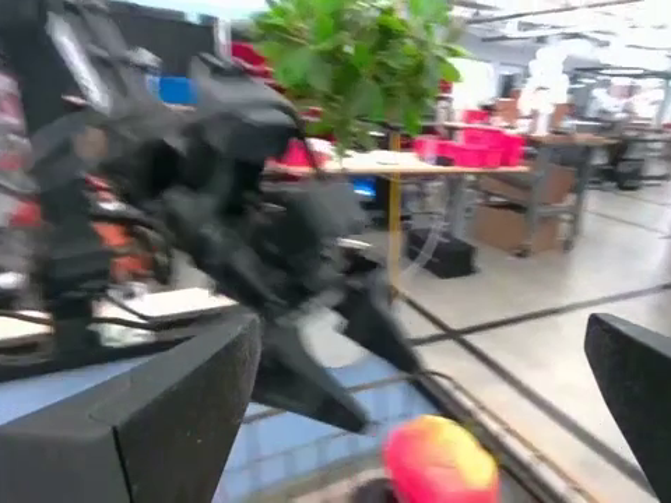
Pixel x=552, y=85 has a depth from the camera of 283 cm.
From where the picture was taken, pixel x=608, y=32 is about 414 cm away.
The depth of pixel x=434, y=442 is 28 cm.
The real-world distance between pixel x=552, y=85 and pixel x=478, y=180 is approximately 93 cm.
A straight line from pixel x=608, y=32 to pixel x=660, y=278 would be 265 cm long.
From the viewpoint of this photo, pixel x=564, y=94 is 291 cm away.
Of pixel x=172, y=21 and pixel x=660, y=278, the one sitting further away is pixel x=172, y=21.
